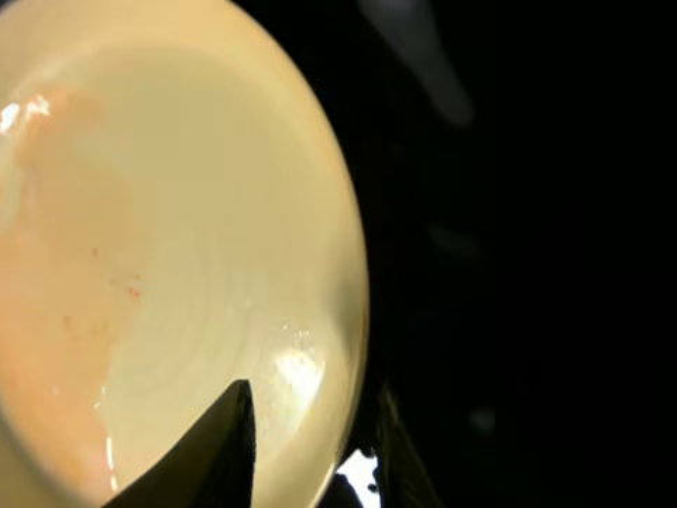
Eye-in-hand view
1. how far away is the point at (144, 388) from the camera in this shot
14.6 centimeters
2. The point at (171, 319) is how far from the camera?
14.3 centimeters
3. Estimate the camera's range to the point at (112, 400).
15.1 centimeters
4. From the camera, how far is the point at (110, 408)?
15.1 centimeters
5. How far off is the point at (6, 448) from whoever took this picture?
16.4 centimeters
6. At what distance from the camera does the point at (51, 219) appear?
16.1 centimeters
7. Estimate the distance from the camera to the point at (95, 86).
15.3 centimeters
